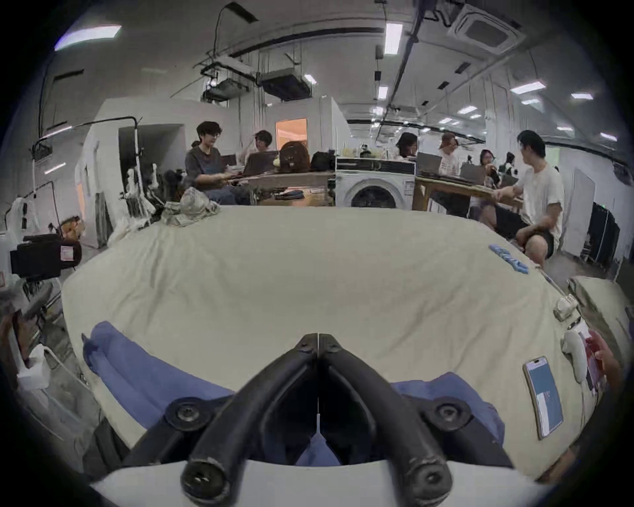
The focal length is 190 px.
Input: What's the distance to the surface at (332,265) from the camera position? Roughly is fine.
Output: The surface at (332,265) sits about 443mm away.
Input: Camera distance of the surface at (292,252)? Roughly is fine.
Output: The camera is 512mm from the surface at (292,252).
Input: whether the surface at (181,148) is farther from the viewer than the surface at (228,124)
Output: No
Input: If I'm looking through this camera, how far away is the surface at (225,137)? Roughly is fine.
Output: I'd estimate 4627mm.
